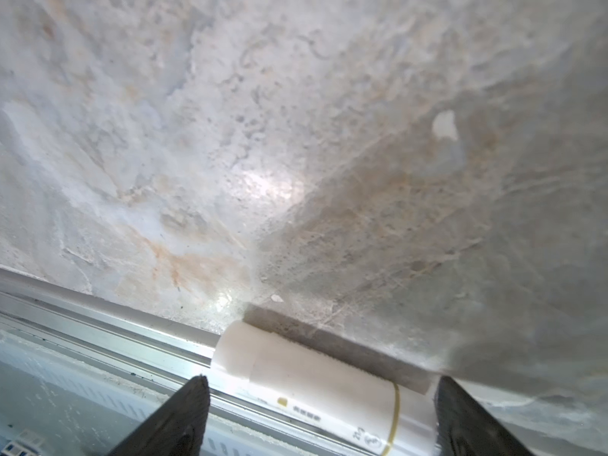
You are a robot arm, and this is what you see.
Query: how far left or right do the fingers have to go to be in line with the white tube at (276, 372)
(in mm)
Result: Left: 14 mm.
Query: Ignoring left-right and up-down, how far ahead of the fingers along the gripper's pointing direction is the white tube at (276, 372)?
[A] 9 mm
[B] 20 mm
Result: A
